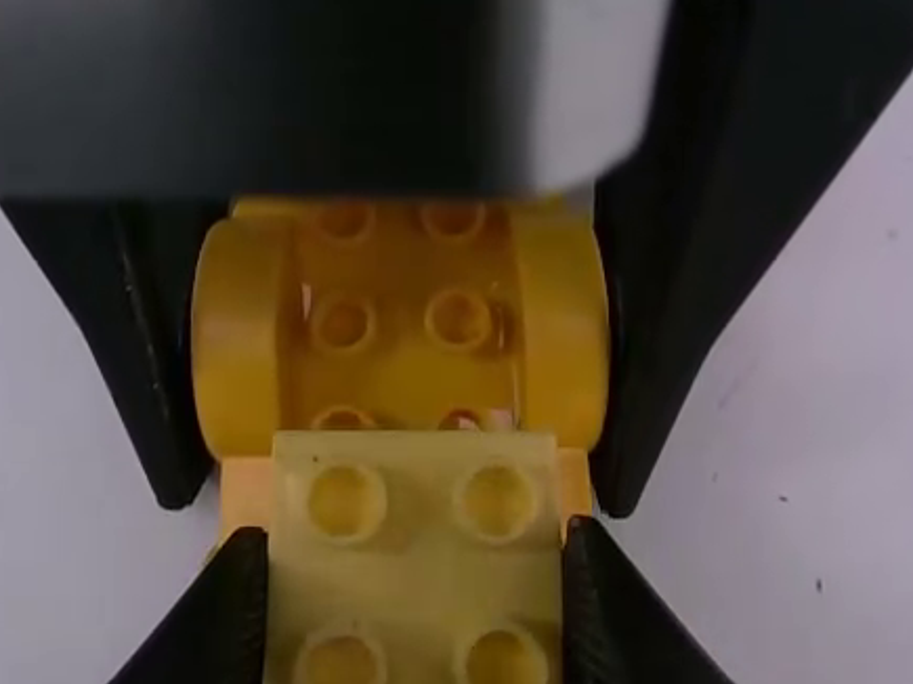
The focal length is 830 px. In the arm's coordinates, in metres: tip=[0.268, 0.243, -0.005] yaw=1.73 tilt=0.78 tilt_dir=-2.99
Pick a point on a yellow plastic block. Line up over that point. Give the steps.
Yellow plastic block: at (414, 544)
Spot straight below the gripper: (415, 571)
Error right in the image ≈ 0.000 m
Error up in the image ≈ 0.002 m
Image right, in the arm's axes = (cos(yaw), sin(yaw)) = (cos(1.73), sin(1.73)) = (-0.159, 0.987)
Image up, in the arm's axes = (-sin(yaw), cos(yaw)) = (-0.987, -0.159)
Move = error right · image right + error up · image up = 0.000 · (-0.159, 0.987) + 0.002 · (-0.987, -0.159) = (-0.002, 0.000) m
Target = tip + move = (0.268, 0.243) + (-0.002, 0.000) = (0.266, 0.243) m
Length of the move = √((-0.002)² + 0.000²) = 0.002 m
Lined up already (within 0.02 m)? 0.002 < 0.02, so yes
